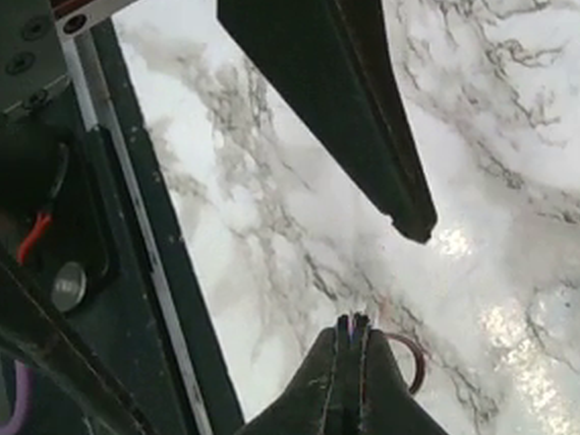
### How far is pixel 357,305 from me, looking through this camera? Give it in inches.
approx. 14.3in

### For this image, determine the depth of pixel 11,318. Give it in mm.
approx. 136mm

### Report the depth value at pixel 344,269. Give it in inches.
approx. 14.7in

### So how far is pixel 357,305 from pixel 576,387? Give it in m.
approx. 0.110m

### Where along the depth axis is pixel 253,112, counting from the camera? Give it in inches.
approx. 17.3in

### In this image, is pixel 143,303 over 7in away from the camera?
yes

